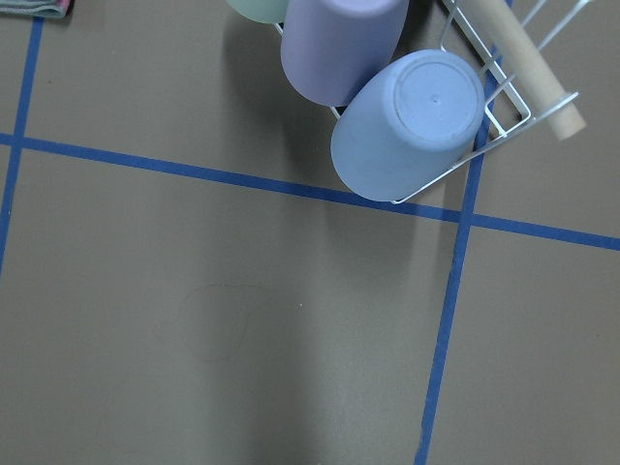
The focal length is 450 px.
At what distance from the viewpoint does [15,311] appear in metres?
0.404

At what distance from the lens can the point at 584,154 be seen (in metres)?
0.378

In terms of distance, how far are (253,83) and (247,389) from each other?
268mm

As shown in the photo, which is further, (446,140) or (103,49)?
(103,49)

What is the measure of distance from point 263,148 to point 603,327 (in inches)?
13.00

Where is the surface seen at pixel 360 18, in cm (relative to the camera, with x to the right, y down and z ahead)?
(2.7, -11.2, 23.5)

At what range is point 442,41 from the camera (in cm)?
36.9

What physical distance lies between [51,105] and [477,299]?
0.410m

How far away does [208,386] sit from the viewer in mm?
398

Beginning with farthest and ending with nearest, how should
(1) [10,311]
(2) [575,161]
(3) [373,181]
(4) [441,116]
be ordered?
1. (1) [10,311]
2. (2) [575,161]
3. (3) [373,181]
4. (4) [441,116]

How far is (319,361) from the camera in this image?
15.46 inches

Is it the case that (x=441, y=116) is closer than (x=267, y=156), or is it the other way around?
(x=441, y=116)

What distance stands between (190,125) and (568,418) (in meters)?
0.415

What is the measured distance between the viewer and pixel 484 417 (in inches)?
15.27

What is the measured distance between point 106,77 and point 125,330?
0.737 feet

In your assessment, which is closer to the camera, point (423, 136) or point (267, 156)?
point (423, 136)

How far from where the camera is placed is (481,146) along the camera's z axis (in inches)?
15.01

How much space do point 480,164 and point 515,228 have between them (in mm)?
63

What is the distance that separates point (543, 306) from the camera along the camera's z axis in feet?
1.255

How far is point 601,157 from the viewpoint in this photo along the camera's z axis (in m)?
0.378

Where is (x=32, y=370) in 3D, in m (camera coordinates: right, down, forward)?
(-0.253, 0.127, 0.405)

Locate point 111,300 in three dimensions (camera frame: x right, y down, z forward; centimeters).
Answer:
(-17.7, 6.3, 40.0)

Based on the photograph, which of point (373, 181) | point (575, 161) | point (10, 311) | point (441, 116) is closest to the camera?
point (441, 116)
